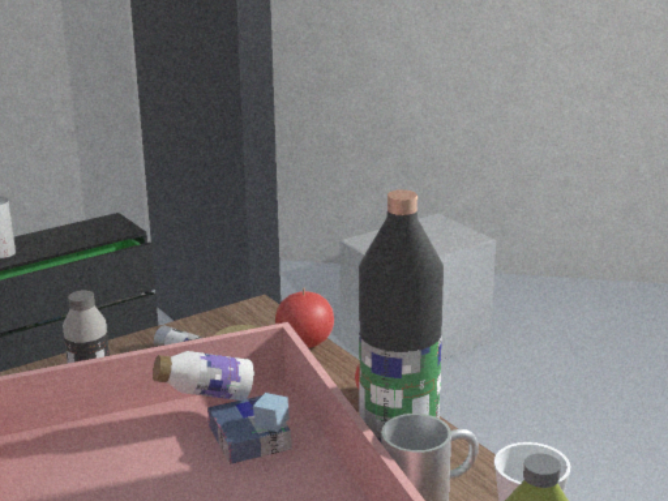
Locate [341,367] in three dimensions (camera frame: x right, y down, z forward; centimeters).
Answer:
(0.9, 15.2, 135.9)

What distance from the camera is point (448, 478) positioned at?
42.29 inches

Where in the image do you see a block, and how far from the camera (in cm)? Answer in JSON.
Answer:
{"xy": [272, 411], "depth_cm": 115.9}

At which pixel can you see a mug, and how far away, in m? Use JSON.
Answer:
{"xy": [429, 462], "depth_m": 1.043}

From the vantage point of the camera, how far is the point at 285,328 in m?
1.30

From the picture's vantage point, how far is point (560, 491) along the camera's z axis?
868 mm

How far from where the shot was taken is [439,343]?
1.10 m

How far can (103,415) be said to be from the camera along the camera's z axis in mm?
1255

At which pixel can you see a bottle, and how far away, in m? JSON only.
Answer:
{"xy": [205, 375], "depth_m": 1.188}

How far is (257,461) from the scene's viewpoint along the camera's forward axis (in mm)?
1164

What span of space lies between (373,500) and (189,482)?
0.20 m

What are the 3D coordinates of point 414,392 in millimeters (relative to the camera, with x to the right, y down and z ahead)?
(84, 148, 1096)

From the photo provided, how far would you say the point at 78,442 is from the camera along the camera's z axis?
1.20m

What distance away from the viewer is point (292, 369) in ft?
4.24
